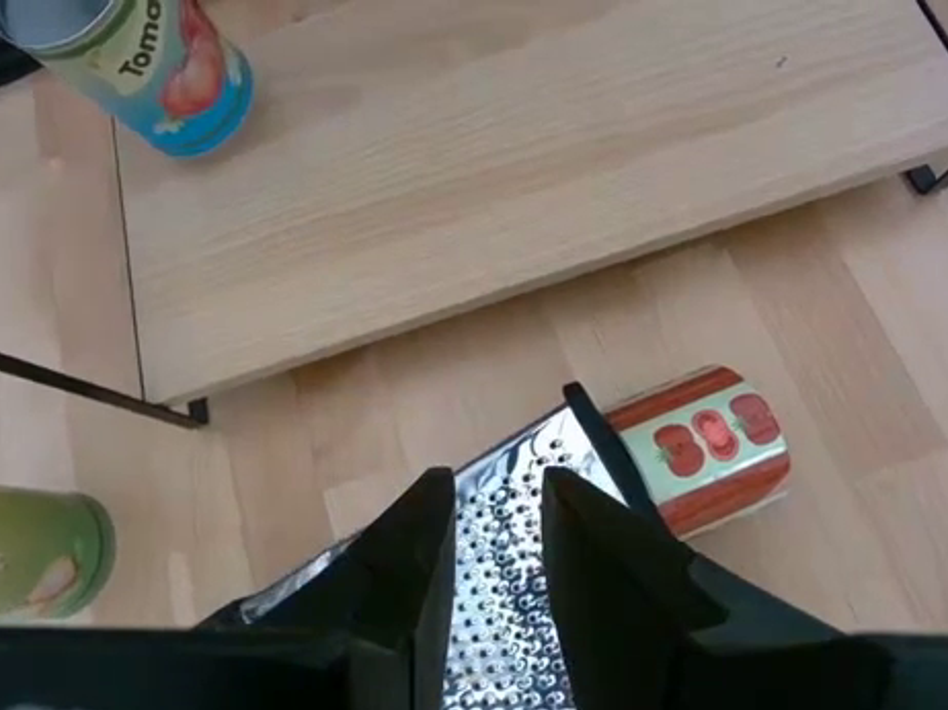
Question: Working up from the photo's lower edge, would the red-labelled can at [698, 429] be met sooner than the blue-topped can at [142, 52]?
Answer: Yes.

Question: From the camera's view, to catch the blue-topped can at [142, 52] before it topples sideways into the red-labelled can at [698, 429], put the support on its left or right side?
Answer: Right.

Question: Which would survive longer if the image were gradually cropped from the right: the blue-topped can at [142, 52] or the red-labelled can at [698, 429]?
Answer: The blue-topped can.

